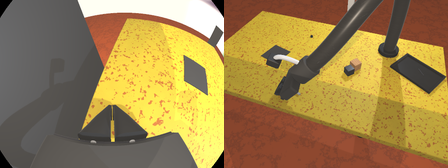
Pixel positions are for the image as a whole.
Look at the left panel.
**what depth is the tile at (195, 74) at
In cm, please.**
12.2 cm

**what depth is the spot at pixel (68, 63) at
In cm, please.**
34.8 cm

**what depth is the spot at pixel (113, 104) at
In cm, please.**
13.4 cm

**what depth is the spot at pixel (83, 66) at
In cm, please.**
46.5 cm

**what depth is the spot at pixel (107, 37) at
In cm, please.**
182.9 cm

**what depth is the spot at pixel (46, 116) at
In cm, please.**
24.9 cm

